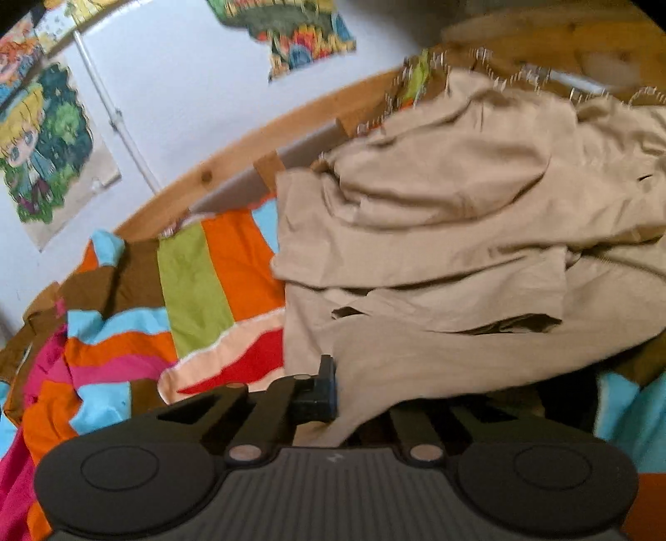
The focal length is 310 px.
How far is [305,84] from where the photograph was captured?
0.575 m

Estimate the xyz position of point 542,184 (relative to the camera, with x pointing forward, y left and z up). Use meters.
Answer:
(0.251, -0.204, 0.099)

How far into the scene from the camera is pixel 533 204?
24.3cm

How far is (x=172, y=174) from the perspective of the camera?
56.2 cm

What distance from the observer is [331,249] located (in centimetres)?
31.9

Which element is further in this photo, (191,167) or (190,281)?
(191,167)

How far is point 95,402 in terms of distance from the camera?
187mm

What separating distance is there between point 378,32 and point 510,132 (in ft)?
1.755

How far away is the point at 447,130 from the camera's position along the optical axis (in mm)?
309

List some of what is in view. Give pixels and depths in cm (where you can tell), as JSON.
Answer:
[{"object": "wooden bed rail", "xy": [233, 166], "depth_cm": 53.4}, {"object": "beige garment", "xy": [437, 232], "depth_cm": 28.1}, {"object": "white wall", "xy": [166, 83], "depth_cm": 48.3}, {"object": "striped bedspread", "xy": [200, 291], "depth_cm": 38.4}, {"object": "cartoon poster", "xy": [45, 141]}]

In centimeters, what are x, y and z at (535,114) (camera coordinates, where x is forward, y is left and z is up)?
(29.9, -25.5, 22.0)

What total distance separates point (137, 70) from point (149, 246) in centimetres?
41.8

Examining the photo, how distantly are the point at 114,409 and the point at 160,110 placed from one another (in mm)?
599

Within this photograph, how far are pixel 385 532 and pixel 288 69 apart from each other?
2.393ft

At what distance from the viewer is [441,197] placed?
0.921 ft

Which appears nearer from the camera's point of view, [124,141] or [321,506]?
[321,506]

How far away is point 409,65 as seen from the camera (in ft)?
1.714

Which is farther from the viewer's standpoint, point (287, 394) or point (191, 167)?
point (191, 167)
